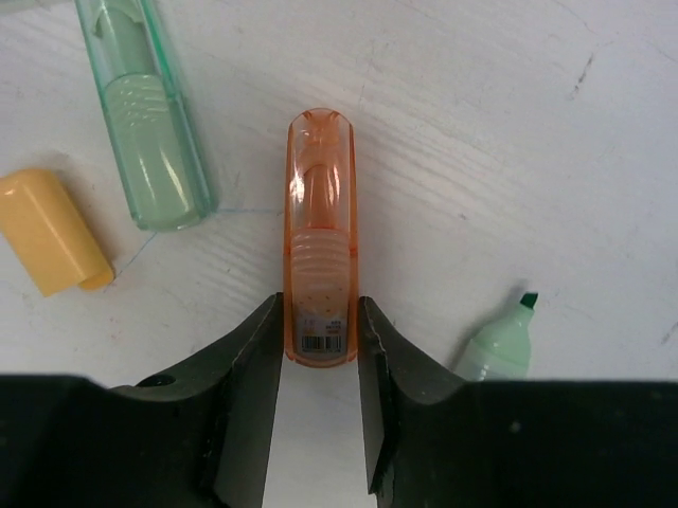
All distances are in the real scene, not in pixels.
est. distance the spot at (447, 104) to the spot at (249, 405) - 115 millimeters
depth to the spot at (35, 19) - 133 millimeters
the spot at (321, 283) distance from lens - 131 millimeters
the spot at (34, 49) depth - 135 millimeters
the spot at (249, 405) depth from viewpoint - 86 millimeters
